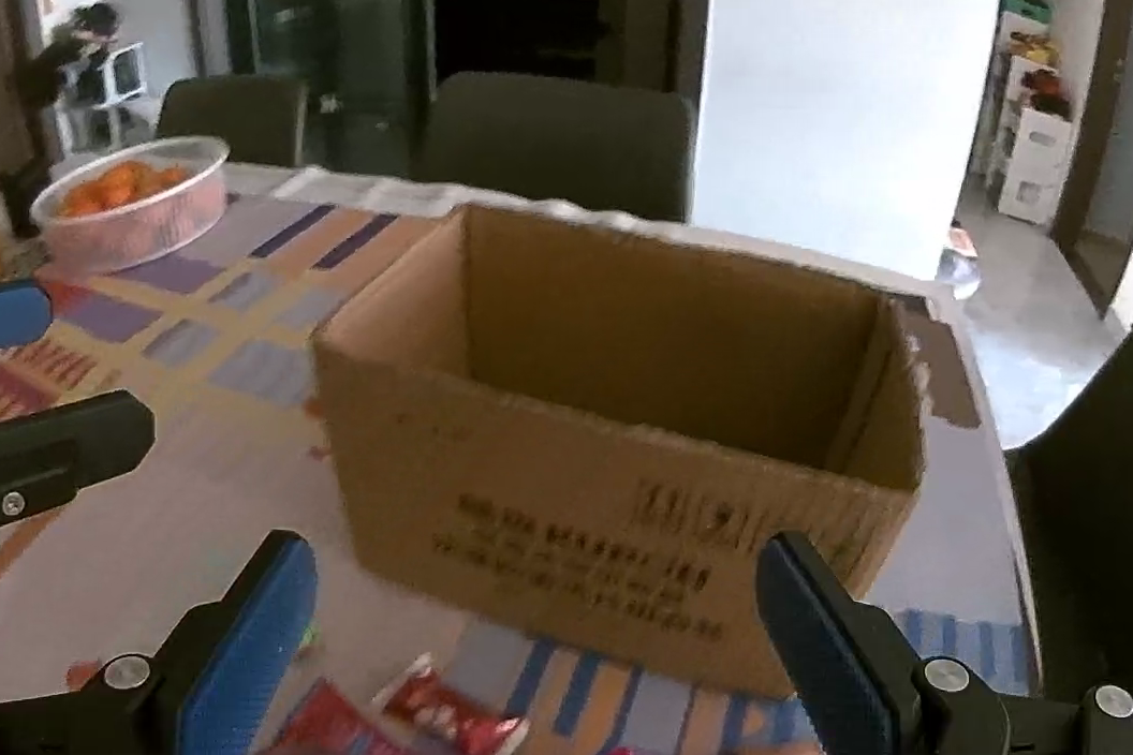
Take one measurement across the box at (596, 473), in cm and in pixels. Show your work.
Physical span ≈ 19.9 cm
Opposite edges: (547, 635), (667, 242)
Span in the image = √((667 - 547)² + (635 - 242)²) = 411 px
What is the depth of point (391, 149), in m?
1.835
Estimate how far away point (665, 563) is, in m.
0.232
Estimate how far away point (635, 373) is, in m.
0.366
